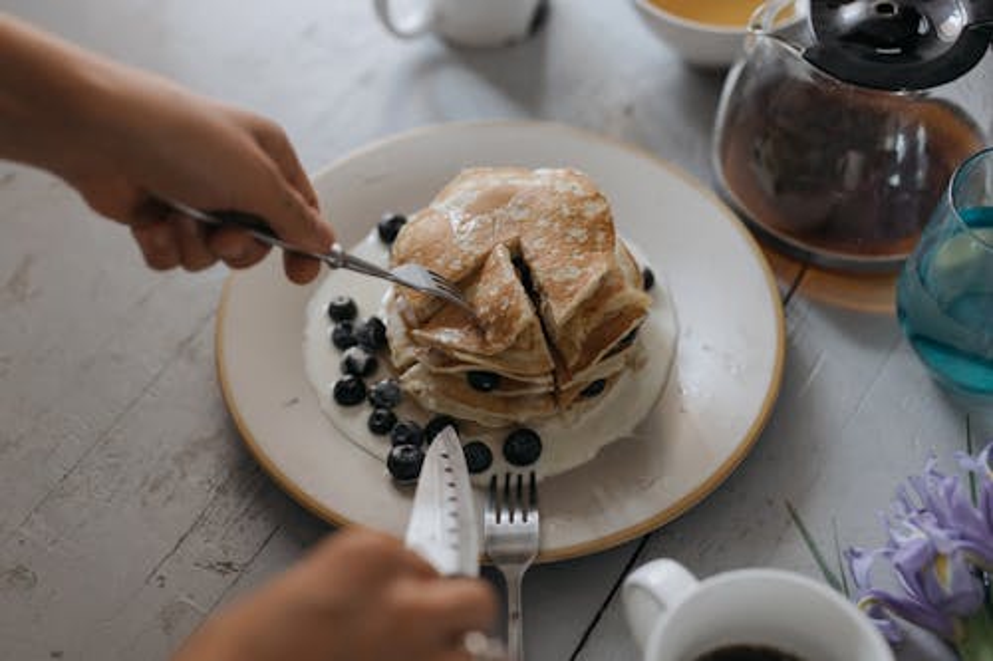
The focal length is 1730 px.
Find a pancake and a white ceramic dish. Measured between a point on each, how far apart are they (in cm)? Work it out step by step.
Pancake: pixel (515, 296), depth ≈ 81.0 cm
White ceramic dish: pixel (626, 469), depth ≈ 81.4 cm
Offset in the image plane ≈ 9.7 cm
Depth offset = 81.4 − 81.0 = 0.4 cm
Straight-line distance = √(offset in the image plane² + depth offset²) = √(9.7² + 0.4²) = 9.7 cm
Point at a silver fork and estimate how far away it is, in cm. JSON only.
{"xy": [334, 257], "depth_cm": 77.1}
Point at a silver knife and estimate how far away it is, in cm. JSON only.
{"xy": [445, 511], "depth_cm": 69.8}
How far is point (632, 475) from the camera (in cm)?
81.0
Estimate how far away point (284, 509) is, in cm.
82.8
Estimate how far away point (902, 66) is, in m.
0.820
